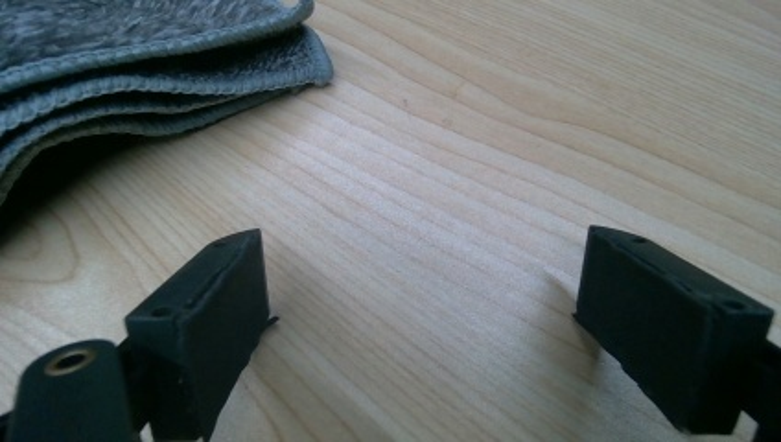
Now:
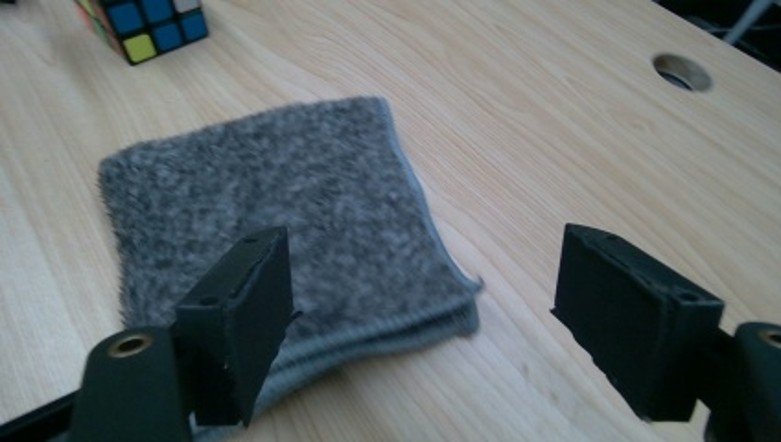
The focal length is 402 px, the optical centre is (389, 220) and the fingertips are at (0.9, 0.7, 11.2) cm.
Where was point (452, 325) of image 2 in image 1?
[292, 70]
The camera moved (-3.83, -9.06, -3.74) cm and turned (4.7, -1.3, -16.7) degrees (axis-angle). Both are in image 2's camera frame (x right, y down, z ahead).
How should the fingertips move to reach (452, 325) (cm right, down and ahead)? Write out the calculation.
Match in image 1: (292, 70)
Lens distortion: small
Without the rotation = (292, 70) rotated by (-4.7, 1.3, 16.7) degrees = (345, 87)
Shift in y = 87 - 325 = -238 px
Pixels from centre = 87 - 220 = -133 px
Depth = (focal length * move down - pixels from centre * move ahead) / shift = (402 * (-9.06) - (-133) * (-3.74)) / (-238) = (-3642.12 - 497.42) / (-238) = -4139.54 / (-238) = 17.4 cm
Right of the camera = (x - centre x) * depth / focal length = (452 - 389) * 17.4 / 402 = 2.7 cm
Down from the camera = (y - centre y) * depth / focal length = (325 - 220) * 17.4 / 402 = 4.5 cm
From the fingertips = (right, down, depth) - fingertips = (2.7, 4.5, 17.4) - (0.9, 0.7, 11.2) = (1.8, 3.8, 6.2) cm
Between the fingers? no
